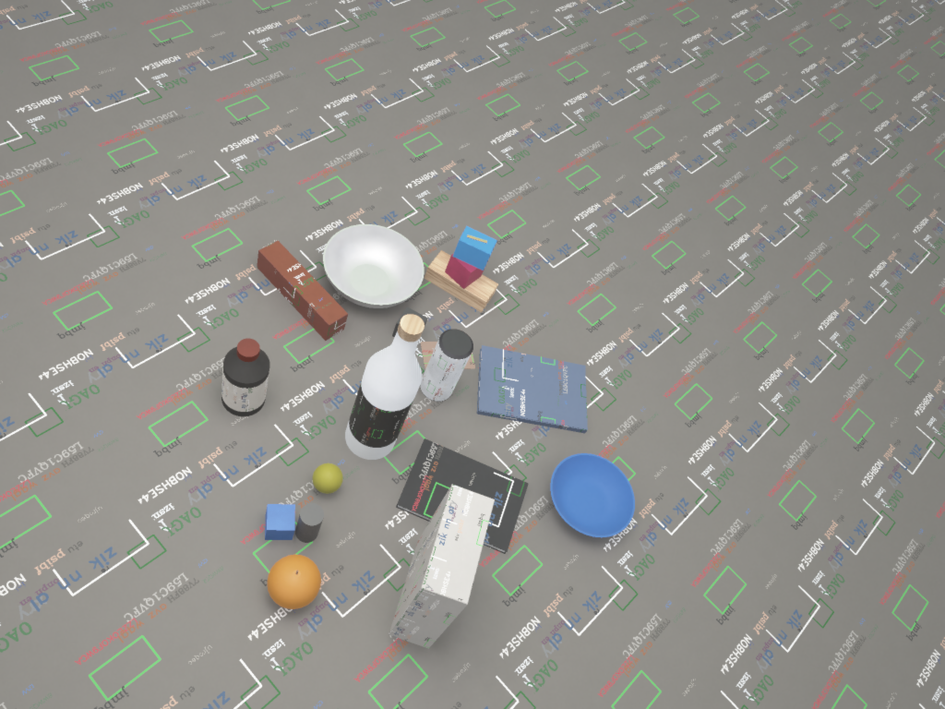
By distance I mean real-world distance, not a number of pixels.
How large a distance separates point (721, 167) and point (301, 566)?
128.9cm

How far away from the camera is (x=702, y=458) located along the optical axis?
1419mm

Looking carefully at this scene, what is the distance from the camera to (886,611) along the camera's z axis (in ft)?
4.441

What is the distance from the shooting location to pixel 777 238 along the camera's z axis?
178.3 centimetres

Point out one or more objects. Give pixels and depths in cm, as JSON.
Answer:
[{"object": "box", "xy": [302, 290], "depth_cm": 132.8}]

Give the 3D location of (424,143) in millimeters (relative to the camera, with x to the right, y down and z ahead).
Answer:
(-94, -410, 1649)

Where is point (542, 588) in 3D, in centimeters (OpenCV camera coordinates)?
(10.0, 33.6, 121.7)

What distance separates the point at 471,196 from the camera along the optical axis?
1.606m

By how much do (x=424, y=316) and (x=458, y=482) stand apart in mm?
283

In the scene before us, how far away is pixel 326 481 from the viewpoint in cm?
117.5

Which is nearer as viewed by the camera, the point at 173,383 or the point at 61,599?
the point at 61,599

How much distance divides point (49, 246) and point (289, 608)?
26.71 inches

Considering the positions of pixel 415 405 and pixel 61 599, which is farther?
pixel 415 405

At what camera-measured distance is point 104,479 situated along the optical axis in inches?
44.58

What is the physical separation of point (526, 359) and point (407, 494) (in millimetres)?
328

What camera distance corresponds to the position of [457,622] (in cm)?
115.7

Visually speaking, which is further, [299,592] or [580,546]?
[580,546]

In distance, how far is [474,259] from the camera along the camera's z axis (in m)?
1.393
